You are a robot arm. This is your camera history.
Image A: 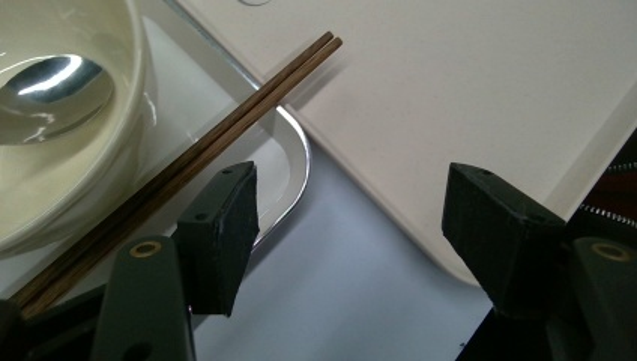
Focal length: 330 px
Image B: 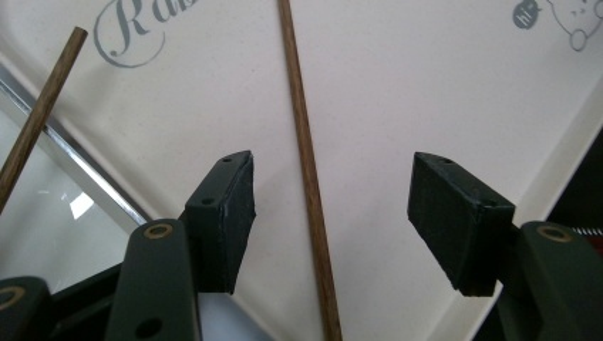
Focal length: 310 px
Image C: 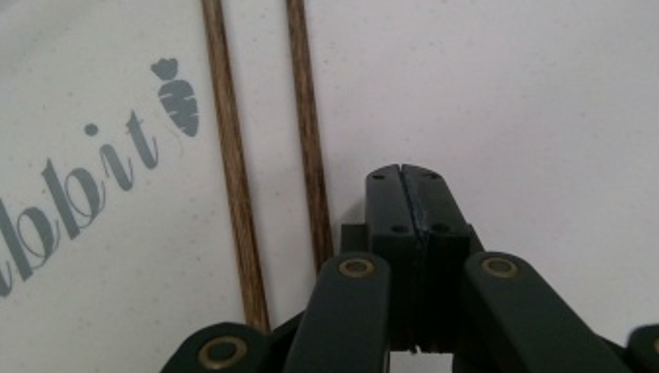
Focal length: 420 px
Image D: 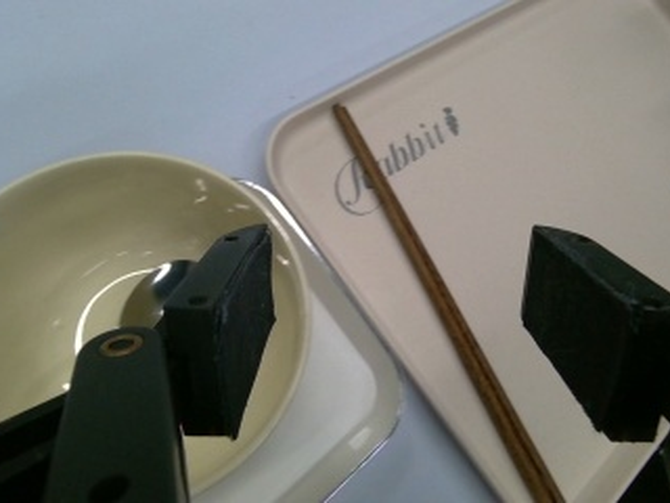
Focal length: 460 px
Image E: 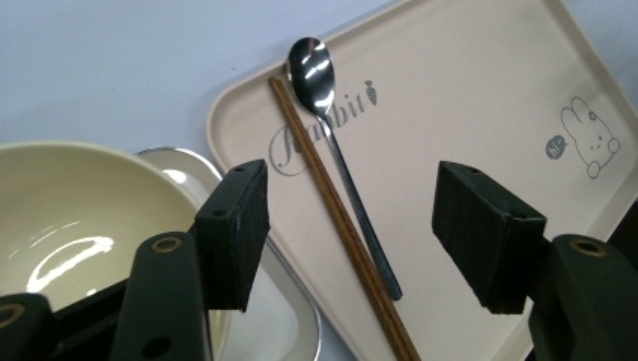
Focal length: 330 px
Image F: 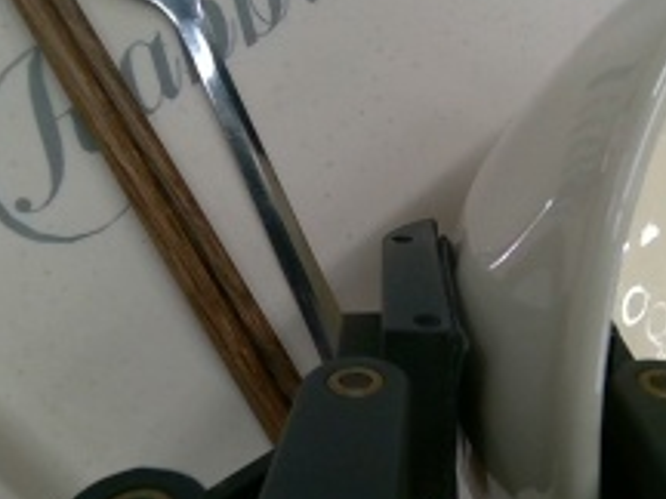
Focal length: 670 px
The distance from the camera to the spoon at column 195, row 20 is 0.13 m.
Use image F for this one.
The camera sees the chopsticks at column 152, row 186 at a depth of 0.13 m.
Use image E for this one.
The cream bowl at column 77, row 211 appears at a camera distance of 0.15 m.
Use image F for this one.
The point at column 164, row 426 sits 0.13 m from the camera.
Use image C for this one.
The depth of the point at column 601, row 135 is 0.13 m.
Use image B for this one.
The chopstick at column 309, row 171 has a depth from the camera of 0.15 m.
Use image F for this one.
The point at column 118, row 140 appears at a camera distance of 0.12 m.
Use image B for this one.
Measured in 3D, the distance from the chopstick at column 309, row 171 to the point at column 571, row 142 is 0.18 m.
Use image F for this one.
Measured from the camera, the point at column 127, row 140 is 0.12 m away.
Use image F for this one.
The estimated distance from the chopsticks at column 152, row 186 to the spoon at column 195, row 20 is 0.03 m.
